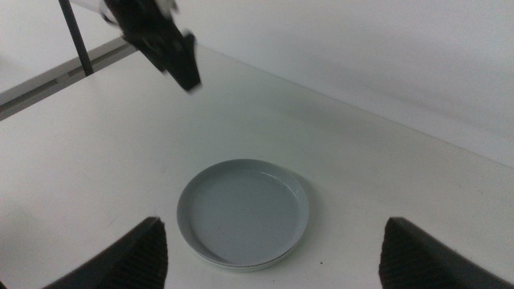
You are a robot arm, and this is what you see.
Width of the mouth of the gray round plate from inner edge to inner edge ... 18 cm
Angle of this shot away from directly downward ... 47°
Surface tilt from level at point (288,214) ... 1°
